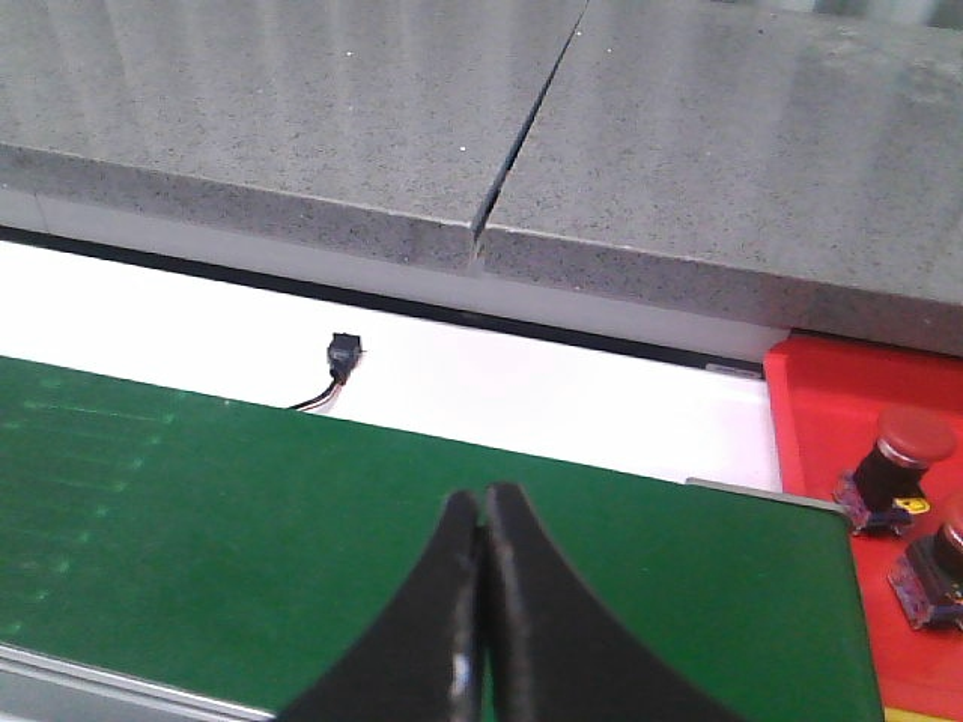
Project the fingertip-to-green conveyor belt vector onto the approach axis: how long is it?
0.179 metres in the pointing direction.
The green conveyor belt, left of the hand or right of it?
Going by the photo, left.
